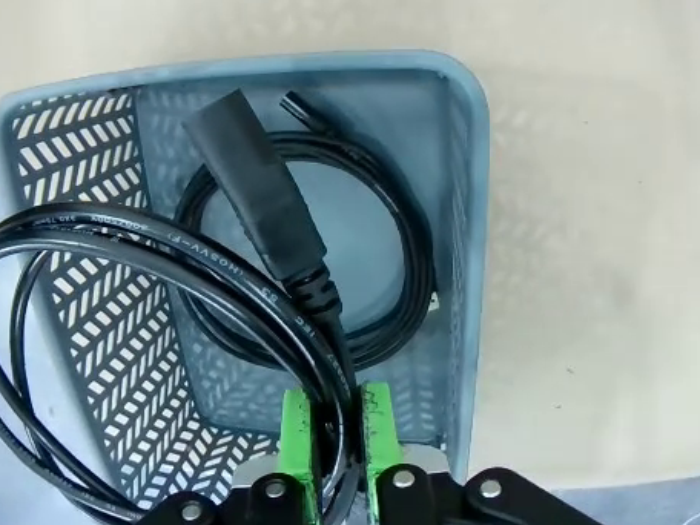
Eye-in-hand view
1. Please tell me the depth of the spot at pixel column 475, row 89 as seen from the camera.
Approximately 18.0 cm.
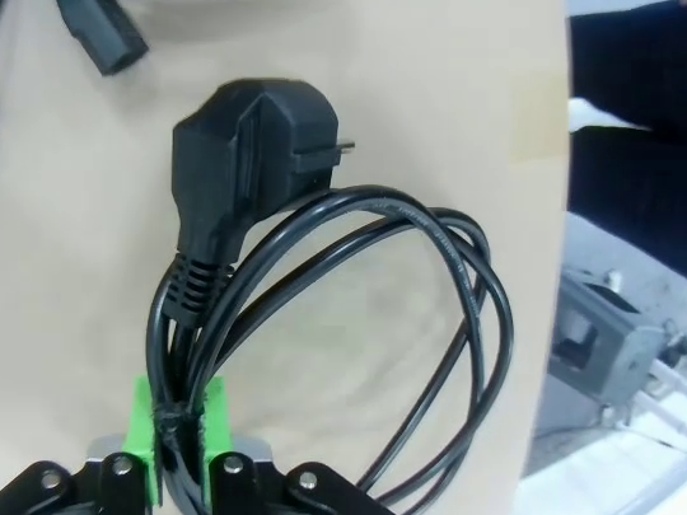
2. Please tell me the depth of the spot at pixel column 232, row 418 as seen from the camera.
Approximately 22.6 cm.
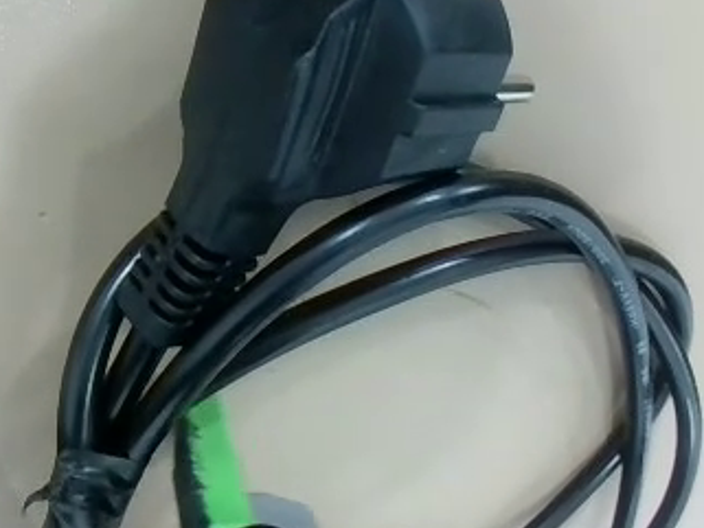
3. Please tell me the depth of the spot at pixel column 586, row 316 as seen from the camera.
Approximately 14.8 cm.
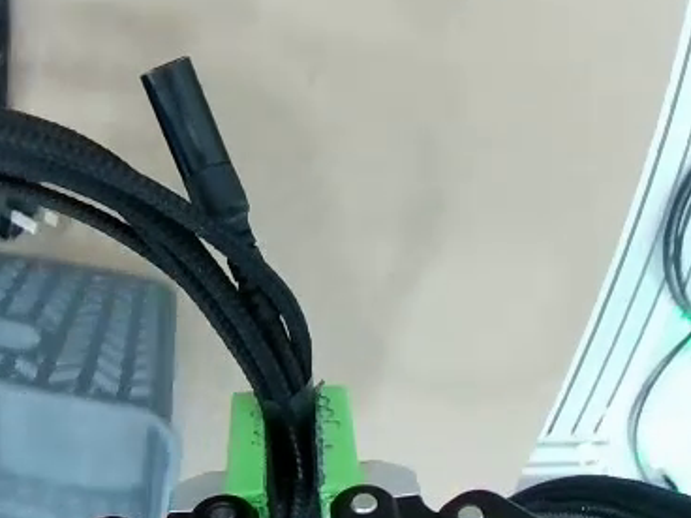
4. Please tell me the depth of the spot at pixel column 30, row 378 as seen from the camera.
Approximately 25.3 cm.
